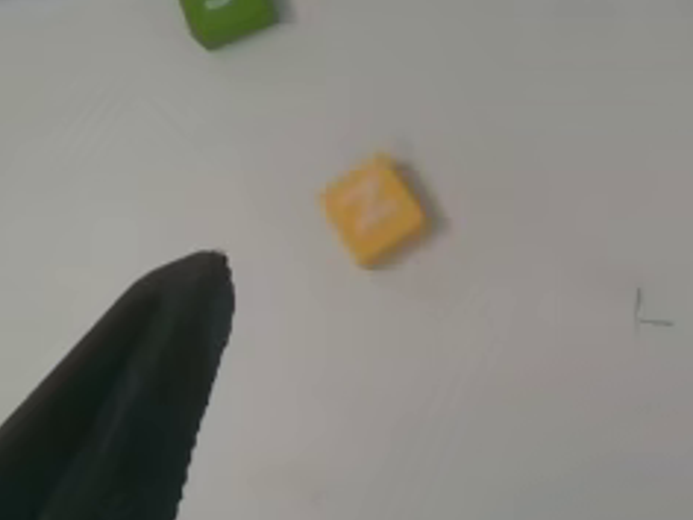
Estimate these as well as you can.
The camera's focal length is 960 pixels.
From where the picture was taken, point (19, 283) is about 38.8cm away.
Point (19, 239) and point (292, 430) are 13.0cm apart.
In camera coordinates, point (532, 51) has a depth of 34.9cm.
The range from the camera to point (292, 430) is 35.3cm.
